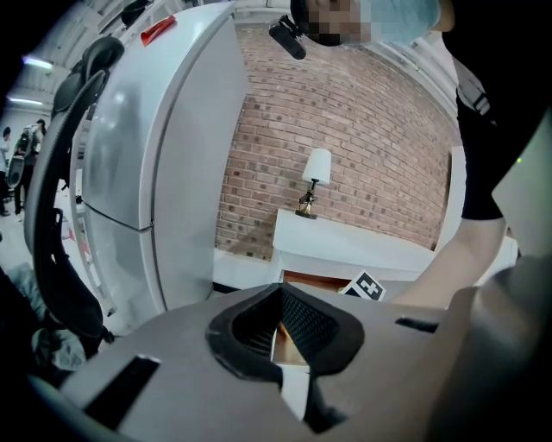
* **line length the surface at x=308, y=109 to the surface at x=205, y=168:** 0.765 metres
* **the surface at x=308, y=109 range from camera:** 0.709 metres
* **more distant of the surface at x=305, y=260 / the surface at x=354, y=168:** the surface at x=354, y=168
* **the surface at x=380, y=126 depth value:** 0.723 metres
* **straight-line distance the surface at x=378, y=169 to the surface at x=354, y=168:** 0.212 metres
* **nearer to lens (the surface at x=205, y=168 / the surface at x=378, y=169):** the surface at x=205, y=168
